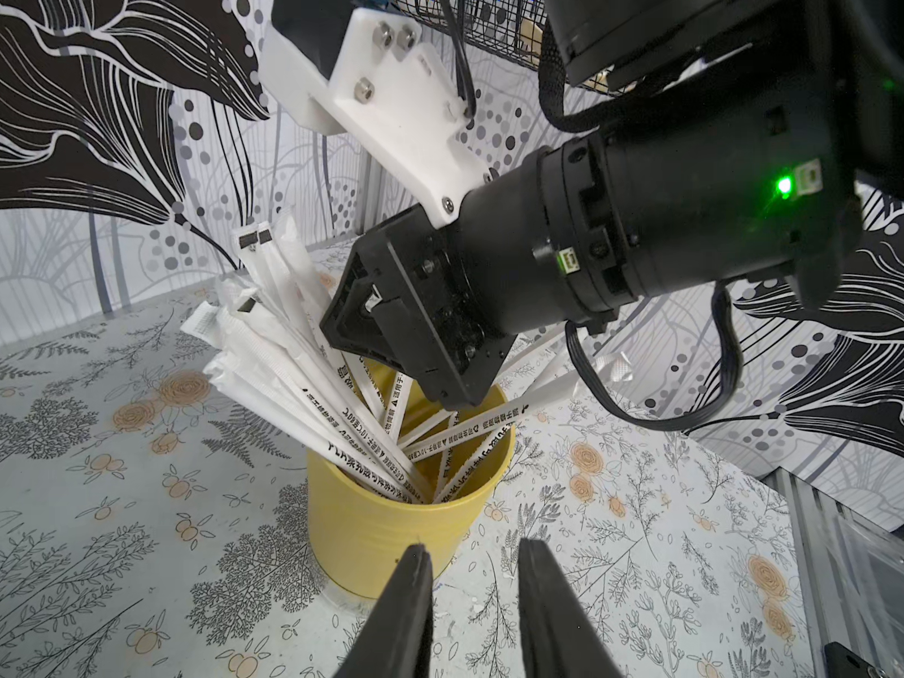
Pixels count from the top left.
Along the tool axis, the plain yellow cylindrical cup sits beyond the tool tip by 2.6 inches.
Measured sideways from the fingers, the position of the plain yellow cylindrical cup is 2.0 inches left.
